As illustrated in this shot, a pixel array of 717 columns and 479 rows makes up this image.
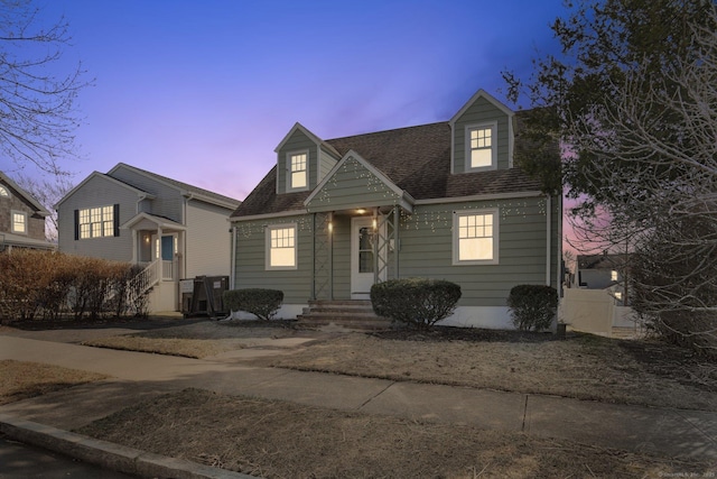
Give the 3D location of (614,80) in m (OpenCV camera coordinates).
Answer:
(4.92, -3.06, 8.22)

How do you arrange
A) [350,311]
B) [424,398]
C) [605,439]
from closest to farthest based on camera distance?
[605,439] < [424,398] < [350,311]

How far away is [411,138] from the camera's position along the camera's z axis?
14.9m

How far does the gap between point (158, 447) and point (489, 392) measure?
3.60 metres

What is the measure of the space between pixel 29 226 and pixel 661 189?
30646 millimetres

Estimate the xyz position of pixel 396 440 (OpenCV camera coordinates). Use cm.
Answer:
(32, 170, 363)

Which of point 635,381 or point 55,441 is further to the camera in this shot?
point 635,381

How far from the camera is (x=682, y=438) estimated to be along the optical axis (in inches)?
145

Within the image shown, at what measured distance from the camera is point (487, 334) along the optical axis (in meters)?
9.55

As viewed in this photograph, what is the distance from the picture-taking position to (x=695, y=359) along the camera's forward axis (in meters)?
7.09

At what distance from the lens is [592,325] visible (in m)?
14.0

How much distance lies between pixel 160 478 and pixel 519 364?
5.12 m

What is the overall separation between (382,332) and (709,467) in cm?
702

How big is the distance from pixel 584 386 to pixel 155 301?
16959 millimetres

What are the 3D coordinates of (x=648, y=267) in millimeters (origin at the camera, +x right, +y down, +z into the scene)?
(5979, 578, 8828)

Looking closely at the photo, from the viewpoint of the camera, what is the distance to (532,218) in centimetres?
1101

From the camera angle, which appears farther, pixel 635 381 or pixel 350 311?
pixel 350 311

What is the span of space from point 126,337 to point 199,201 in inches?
474

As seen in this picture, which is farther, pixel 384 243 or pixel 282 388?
pixel 384 243

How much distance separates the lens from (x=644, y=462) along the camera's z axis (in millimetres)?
3172

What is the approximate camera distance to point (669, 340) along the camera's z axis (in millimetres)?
9219

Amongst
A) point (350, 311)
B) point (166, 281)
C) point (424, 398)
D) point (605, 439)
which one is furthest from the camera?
point (166, 281)

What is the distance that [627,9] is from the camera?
318 inches
